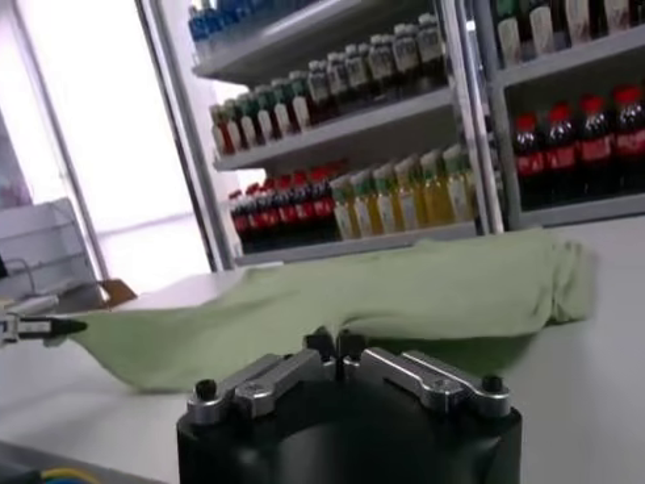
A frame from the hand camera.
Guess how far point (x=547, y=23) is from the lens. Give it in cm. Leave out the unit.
102.7
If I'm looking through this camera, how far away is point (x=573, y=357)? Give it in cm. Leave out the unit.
32.5
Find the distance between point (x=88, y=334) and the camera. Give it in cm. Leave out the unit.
46.8
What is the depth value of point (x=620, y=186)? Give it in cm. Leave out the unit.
101.8
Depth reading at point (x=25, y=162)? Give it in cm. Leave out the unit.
330.7
